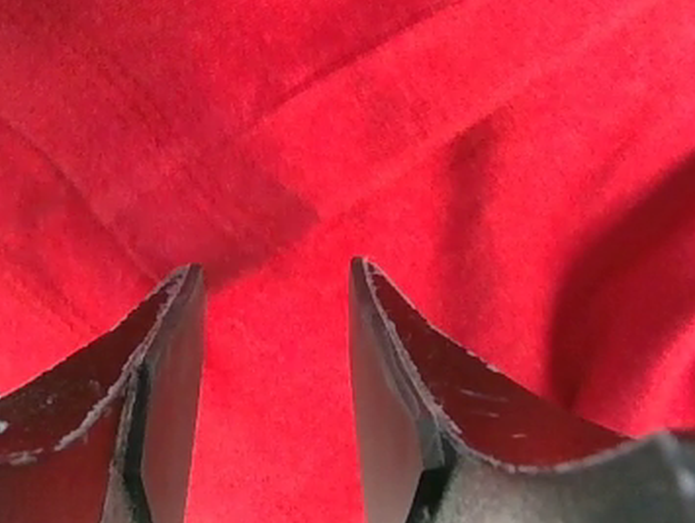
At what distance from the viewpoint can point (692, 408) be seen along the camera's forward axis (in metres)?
0.18

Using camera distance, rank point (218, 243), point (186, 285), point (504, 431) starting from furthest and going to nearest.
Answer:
point (218, 243) > point (186, 285) > point (504, 431)

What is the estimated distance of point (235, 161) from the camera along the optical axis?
5.77 inches

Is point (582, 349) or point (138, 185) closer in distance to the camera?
point (138, 185)

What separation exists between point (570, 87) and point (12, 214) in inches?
4.61

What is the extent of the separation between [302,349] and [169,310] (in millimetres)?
75

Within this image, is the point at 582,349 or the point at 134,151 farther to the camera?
the point at 582,349

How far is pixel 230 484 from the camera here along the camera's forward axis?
208 mm

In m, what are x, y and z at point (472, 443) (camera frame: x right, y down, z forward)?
(0.011, 0.016, 0.071)

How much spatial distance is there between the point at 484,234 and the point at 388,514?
0.290ft

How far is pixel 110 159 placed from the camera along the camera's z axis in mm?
145

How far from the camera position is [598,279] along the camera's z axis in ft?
0.58

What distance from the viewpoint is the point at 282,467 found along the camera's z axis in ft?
0.68

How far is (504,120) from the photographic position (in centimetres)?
15.8

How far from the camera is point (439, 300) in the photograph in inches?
7.13

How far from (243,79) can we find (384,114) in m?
0.03

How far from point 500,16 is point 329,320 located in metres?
0.08

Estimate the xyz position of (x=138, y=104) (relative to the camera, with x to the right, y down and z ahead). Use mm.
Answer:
(-40, -30, 140)

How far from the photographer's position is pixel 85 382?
0.09m

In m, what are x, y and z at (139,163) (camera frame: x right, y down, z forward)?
(-0.040, -0.019, 0.146)

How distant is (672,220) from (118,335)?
121 mm

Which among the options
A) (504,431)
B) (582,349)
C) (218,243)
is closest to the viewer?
(504,431)

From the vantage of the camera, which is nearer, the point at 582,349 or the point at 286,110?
the point at 286,110
